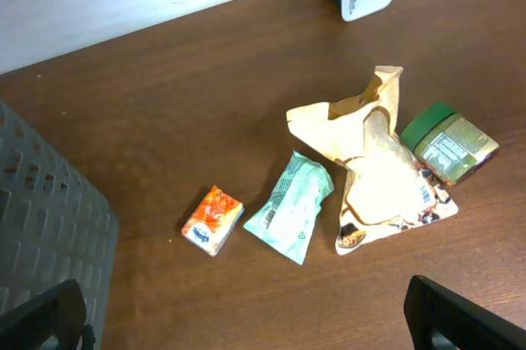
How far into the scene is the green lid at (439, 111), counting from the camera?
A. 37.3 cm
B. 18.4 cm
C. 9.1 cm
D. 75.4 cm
A
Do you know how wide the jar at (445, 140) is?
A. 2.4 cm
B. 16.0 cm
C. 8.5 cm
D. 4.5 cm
C
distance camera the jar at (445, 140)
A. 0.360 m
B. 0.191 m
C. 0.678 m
A
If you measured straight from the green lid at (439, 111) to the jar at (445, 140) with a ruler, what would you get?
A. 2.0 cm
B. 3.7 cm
B
